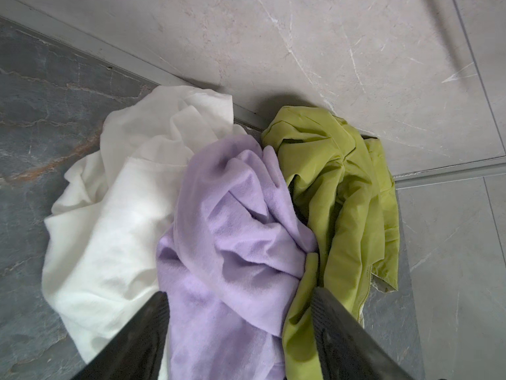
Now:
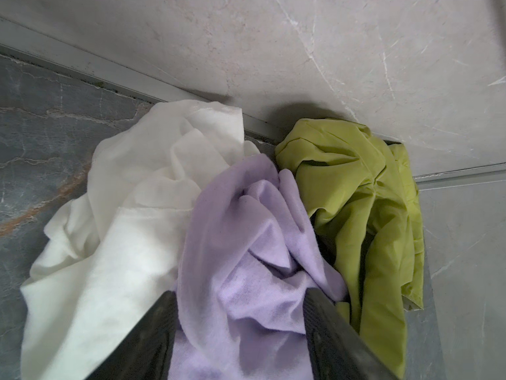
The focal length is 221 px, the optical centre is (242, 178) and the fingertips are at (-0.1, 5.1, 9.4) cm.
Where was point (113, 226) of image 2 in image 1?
[123, 170]
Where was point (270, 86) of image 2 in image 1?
[257, 77]
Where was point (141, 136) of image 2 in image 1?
[145, 110]
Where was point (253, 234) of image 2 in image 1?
[235, 177]
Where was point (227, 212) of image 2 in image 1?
[216, 168]
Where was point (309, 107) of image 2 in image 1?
[291, 99]
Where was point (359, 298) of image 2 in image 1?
[326, 249]
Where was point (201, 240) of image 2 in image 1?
[193, 184]
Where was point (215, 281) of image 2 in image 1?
[204, 207]
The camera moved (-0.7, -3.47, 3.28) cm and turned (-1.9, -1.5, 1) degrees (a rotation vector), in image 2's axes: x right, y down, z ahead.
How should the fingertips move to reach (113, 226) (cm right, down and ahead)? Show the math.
Match in image 1: (123, 170)
Lens distortion: small
Without the rotation = (123, 170) rotated by (1.9, 1.5, -1) degrees = (130, 165)
Parallax in y = 165 - 226 = -61 px
Pixels from centre = 165 - 178 = -13 px
Depth = (focal length · move down - pixels from centre · move ahead) / parallax = (221 · (-3.47) - (-13) · 3.28) / (-61) = (-766.87 - (-42.64)) / (-61) = -724.23 / (-61) = 11.9 cm
Right of the camera ≈ -6.9 cm
Down from the camera ≈ 2.4 cm
From the fingertips = (right, down, depth) - fingertips = (-6.9, 2.4, 11.9) - (-0.1, 5.1, 9.4) = (-6.8, -2.7, 2.5) cm
Between the fingers? no
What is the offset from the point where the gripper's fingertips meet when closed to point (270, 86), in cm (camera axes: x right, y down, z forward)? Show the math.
Match in image 1: (257, 77)
Lens distortion: small, but non-square pixels can throw off triangulation
Depth ≈ 24.5 cm
Right of the camera ≈ 3.1 cm
Down from the camera ≈ -9.5 cm
From the fingertips = (right, down, depth) - fingertips = (3.1, -9.5, 24.5) - (-0.1, 5.1, 9.4) = (3.2, -14.6, 15.1) cm
Between the fingers? no
